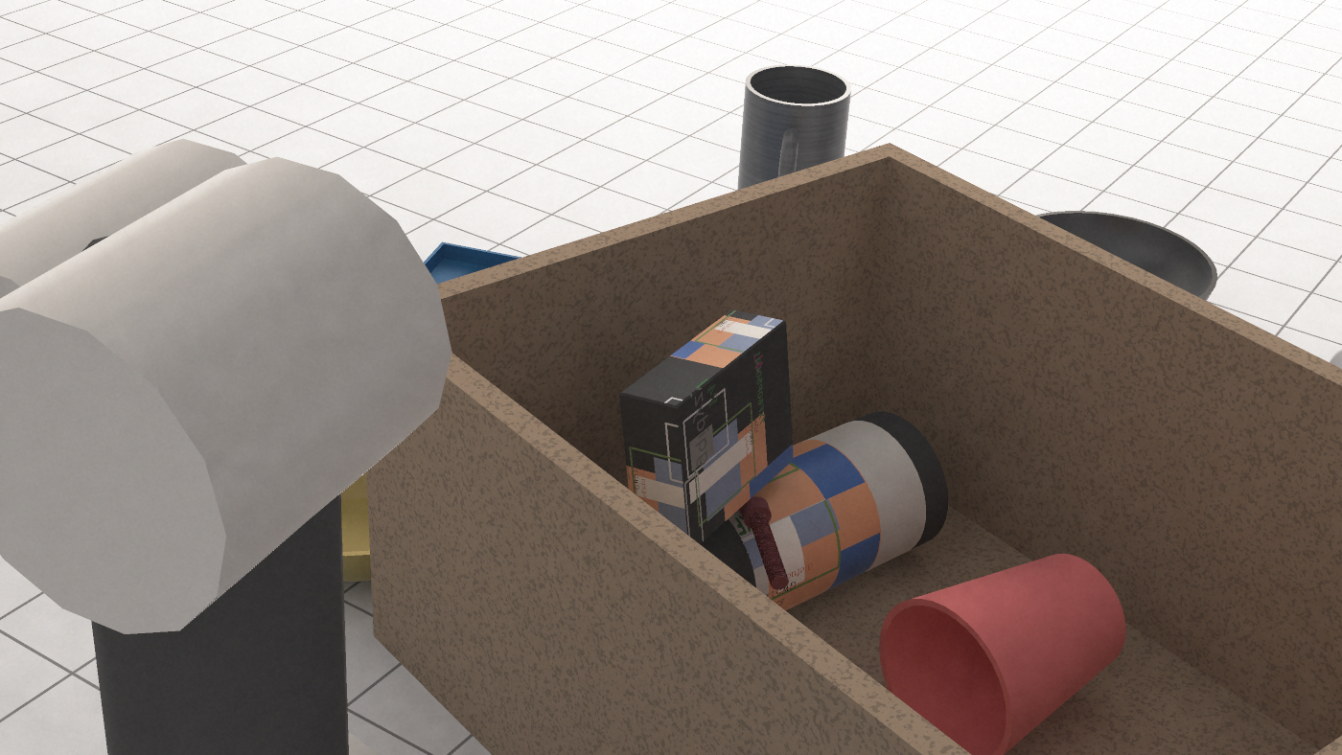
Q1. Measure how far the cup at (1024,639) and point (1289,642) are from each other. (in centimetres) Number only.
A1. 13.0

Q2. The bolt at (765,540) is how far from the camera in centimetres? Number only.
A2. 79.1

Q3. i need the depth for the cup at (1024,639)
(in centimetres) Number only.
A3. 75.3

